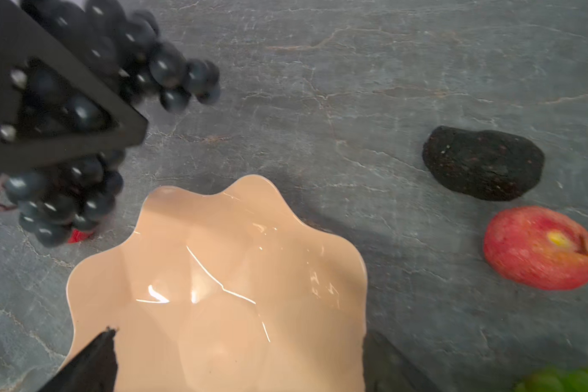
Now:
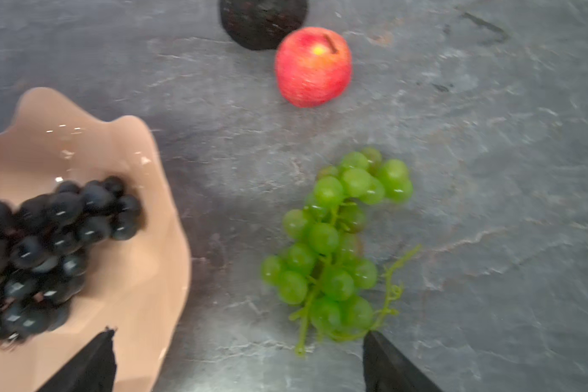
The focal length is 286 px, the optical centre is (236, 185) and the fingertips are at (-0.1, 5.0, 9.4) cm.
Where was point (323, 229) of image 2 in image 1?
out of view
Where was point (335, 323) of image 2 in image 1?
out of view
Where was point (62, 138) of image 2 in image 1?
[258, 221]
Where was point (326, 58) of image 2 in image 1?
[571, 255]
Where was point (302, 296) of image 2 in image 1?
out of view
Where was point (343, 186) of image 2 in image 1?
out of view
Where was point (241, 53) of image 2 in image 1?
[434, 186]
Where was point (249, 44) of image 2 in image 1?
[452, 187]
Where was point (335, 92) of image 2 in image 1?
[565, 288]
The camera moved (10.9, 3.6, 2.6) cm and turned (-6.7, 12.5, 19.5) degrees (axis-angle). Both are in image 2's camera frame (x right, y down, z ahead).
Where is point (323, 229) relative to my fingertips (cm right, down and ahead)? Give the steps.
Same point in image 1: out of view, so can't triangulate
Depth by eye ≈ 18.0 cm
Right of the camera ≈ 5.5 cm
Down from the camera ≈ 2.6 cm
Offset = (right, down, depth) − fingertips = (5.5, 2.6, 18.0) − (-0.1, 5.0, 9.4) = (5.6, -2.4, 8.6) cm
Between the fingers? no
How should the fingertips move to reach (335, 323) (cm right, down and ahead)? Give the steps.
Same point in image 1: out of view, so can't triangulate
Depth by eye ≈ 17.2 cm
Right of the camera ≈ 6.0 cm
Down from the camera ≈ 7.8 cm
Offset = (right, down, depth) − fingertips = (6.0, 7.8, 17.2) − (-0.1, 5.0, 9.4) = (6.1, 2.8, 7.8) cm
Between the fingers? no
